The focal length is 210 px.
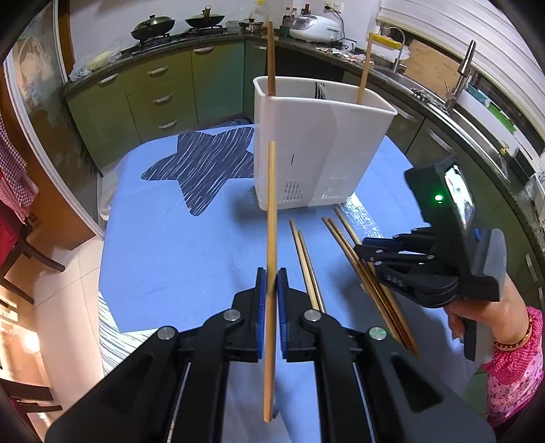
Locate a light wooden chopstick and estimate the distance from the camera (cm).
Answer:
[271, 211], 14.2 cm

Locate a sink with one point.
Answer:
(395,78)

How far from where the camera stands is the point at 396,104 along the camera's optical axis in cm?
58.4

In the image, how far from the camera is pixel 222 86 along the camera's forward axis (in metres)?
1.303

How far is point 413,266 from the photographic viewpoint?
151 millimetres

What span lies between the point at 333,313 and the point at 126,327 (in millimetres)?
236

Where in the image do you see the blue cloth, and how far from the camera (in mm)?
(177,245), 238 mm

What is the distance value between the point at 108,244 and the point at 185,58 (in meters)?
1.356

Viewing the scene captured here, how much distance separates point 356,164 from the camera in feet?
0.734

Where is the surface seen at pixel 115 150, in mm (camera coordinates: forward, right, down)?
(1160, -1136, -539)

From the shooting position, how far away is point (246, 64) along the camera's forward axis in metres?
1.205

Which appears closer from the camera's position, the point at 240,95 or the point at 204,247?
the point at 204,247

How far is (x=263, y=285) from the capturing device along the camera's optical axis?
0.104 meters

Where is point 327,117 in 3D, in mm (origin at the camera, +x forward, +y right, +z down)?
(163, 50, -93)

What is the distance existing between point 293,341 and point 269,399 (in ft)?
0.267

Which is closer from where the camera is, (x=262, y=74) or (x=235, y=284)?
(x=235, y=284)

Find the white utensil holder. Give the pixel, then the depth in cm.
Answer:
[316, 150], 19.6 cm

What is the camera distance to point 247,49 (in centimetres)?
109.6

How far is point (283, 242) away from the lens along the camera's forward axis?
0.831 ft

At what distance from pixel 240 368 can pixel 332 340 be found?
155 millimetres

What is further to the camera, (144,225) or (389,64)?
(389,64)
